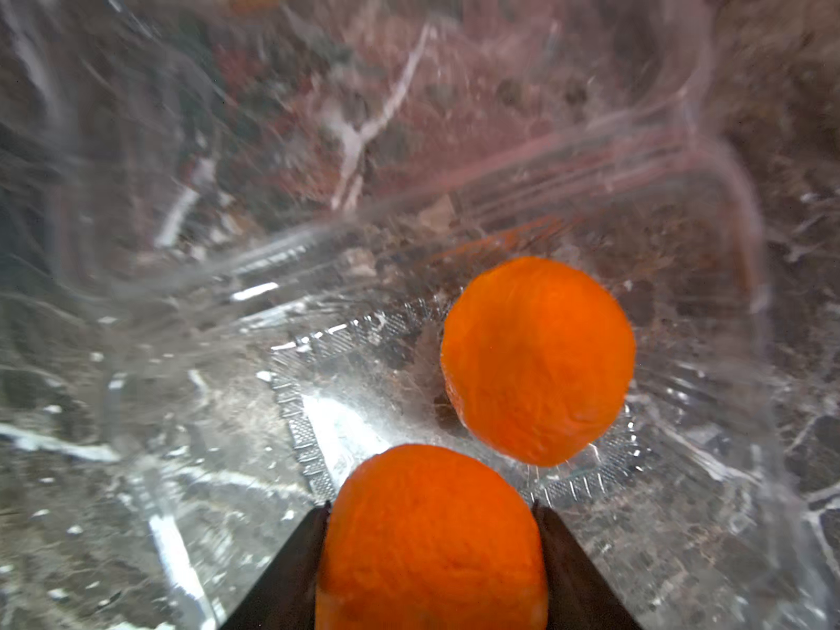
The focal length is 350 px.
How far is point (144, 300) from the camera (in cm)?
14.4
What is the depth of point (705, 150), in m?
0.131
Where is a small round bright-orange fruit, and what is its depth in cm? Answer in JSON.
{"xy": [432, 552], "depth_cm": 6.9}
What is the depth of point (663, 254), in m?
0.137
